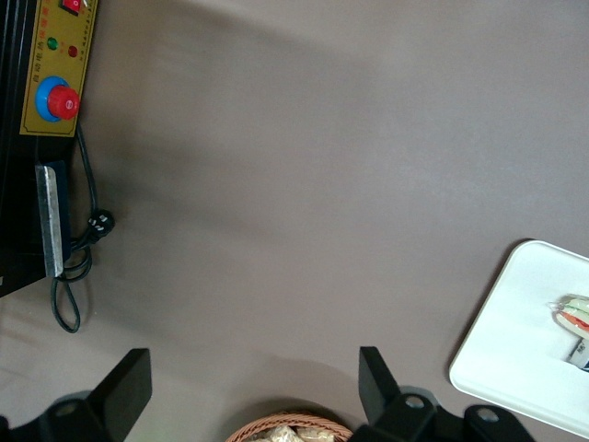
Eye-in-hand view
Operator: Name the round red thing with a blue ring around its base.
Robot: A push button, likely an emergency stop.
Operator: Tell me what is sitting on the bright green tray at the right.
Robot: The tray is white; a small wrapped item is on it.
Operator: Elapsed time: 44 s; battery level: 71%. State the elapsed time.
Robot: 44 s
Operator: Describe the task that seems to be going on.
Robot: The robot seems to be moving small wrapped items between a wicker basket and a tray.
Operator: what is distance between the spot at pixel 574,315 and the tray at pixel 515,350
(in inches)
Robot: 4
